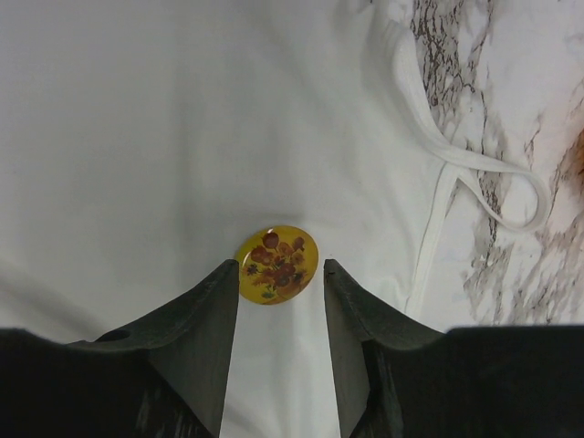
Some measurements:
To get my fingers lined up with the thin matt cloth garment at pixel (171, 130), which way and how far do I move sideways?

4.3 cm left

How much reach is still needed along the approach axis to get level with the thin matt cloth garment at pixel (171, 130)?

4.0 cm

